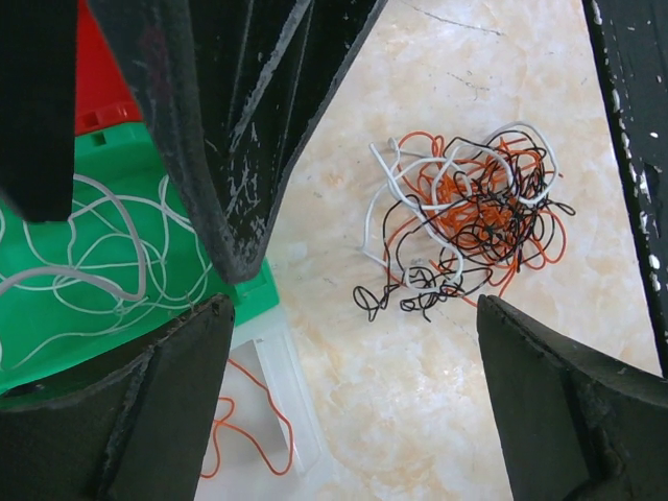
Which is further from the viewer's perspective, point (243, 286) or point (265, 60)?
point (243, 286)

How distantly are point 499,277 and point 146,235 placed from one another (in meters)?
0.25

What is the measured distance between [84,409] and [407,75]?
298 mm

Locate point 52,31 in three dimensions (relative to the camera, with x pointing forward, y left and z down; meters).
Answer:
(0.119, 0.073, -0.057)

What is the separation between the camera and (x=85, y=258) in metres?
0.31

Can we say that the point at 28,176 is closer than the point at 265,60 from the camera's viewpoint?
No

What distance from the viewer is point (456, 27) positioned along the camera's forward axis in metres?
0.31

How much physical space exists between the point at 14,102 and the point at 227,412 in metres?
0.26

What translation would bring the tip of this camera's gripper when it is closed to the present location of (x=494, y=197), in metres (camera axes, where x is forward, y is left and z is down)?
(0.139, -0.098, -0.054)

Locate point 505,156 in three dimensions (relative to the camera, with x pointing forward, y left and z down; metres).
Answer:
(0.286, -0.111, -0.061)

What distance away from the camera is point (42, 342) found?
29.3 cm

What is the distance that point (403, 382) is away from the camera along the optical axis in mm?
333

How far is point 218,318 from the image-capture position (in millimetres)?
134

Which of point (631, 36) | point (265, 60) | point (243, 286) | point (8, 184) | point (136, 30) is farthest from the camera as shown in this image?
point (631, 36)

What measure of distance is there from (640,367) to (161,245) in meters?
0.37

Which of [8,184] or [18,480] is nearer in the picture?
[18,480]

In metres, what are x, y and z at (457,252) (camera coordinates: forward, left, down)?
(0.308, -0.086, 0.001)

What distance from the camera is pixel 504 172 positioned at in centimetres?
28.6

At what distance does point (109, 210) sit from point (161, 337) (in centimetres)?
23.7

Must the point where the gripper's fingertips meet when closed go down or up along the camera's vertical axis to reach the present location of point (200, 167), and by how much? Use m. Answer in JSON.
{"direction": "up", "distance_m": 0.033}

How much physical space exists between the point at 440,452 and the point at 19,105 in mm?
334

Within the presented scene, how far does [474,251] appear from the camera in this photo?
312mm

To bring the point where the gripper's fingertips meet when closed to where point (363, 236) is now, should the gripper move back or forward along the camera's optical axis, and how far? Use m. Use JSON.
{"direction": "forward", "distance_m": 0.172}

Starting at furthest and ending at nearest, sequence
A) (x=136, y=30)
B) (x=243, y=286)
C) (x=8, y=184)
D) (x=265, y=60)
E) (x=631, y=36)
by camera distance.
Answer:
(x=631, y=36)
(x=243, y=286)
(x=8, y=184)
(x=265, y=60)
(x=136, y=30)

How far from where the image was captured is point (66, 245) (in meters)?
0.31

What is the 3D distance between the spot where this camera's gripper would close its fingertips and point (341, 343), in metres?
0.19

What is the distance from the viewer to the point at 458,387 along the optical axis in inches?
13.17
